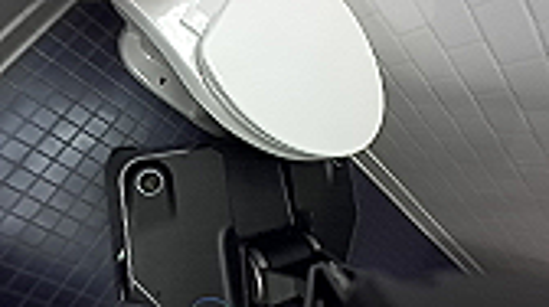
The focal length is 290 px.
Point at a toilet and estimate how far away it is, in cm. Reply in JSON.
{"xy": [269, 60], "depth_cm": 54.1}
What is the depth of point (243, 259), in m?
0.65
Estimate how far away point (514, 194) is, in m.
0.96
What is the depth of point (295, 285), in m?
0.56
